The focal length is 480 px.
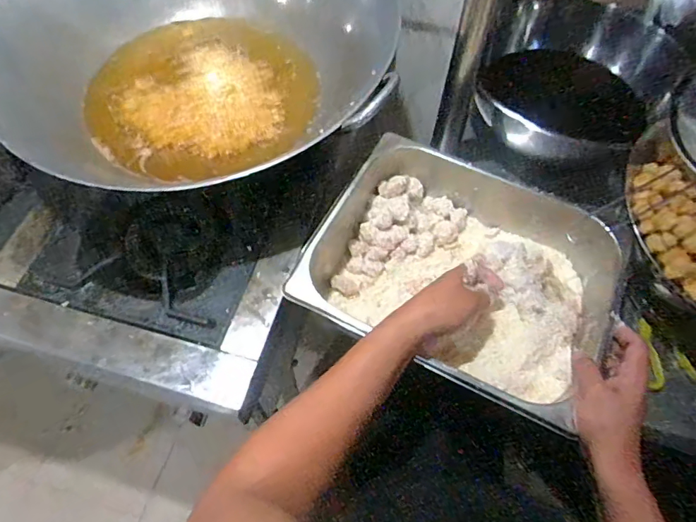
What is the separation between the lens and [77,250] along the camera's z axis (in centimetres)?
67.3

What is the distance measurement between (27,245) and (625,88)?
912 mm

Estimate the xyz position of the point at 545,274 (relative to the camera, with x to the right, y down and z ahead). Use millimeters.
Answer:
(229, 16, 560)

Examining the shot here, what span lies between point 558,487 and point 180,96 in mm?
710

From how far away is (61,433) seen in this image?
1290 millimetres

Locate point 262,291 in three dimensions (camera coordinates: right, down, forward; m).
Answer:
(-0.114, 0.041, 0.640)

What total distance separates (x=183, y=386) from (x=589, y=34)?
73.8cm

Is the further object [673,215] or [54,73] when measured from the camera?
[54,73]

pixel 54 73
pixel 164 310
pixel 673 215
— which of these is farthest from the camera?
pixel 54 73

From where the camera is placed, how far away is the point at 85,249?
67.4 cm

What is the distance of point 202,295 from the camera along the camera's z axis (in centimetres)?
64.7

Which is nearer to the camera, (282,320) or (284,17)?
(282,320)

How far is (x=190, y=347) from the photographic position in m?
0.605

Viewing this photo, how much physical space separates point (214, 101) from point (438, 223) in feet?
1.286

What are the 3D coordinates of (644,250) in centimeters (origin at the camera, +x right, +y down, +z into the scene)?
(34.5, -1.3, 56.1)

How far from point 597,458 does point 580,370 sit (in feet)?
0.254

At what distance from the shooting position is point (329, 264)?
0.605m

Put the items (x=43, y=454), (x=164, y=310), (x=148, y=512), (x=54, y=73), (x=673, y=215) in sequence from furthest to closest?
1. (x=43, y=454)
2. (x=148, y=512)
3. (x=54, y=73)
4. (x=164, y=310)
5. (x=673, y=215)

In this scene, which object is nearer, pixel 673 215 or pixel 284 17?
pixel 673 215

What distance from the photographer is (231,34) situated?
2.686 ft

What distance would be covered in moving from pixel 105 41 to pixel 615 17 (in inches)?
29.34

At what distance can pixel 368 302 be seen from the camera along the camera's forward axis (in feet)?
1.936

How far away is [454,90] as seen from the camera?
2.029 feet
